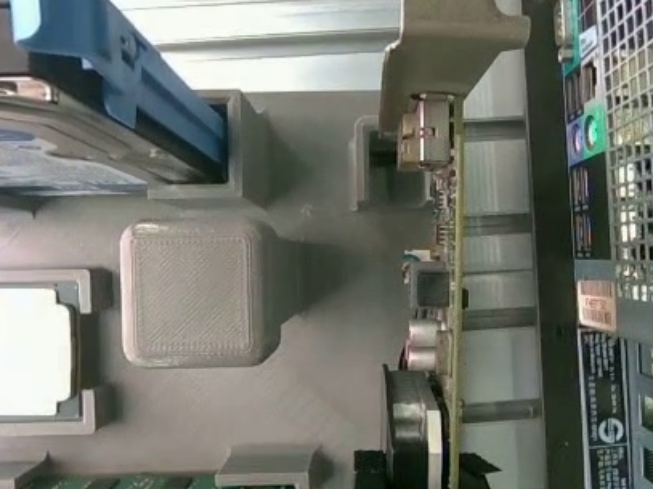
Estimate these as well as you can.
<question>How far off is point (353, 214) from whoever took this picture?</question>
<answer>Around 26.5 centimetres</answer>
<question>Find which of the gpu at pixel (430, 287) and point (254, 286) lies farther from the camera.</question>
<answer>The gpu at pixel (430, 287)</answer>
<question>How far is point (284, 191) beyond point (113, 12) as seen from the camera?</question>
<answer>Around 13.6 centimetres</answer>
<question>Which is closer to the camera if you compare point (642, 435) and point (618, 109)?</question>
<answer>Point (618, 109)</answer>
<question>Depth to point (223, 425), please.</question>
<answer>Around 26.6 centimetres</answer>
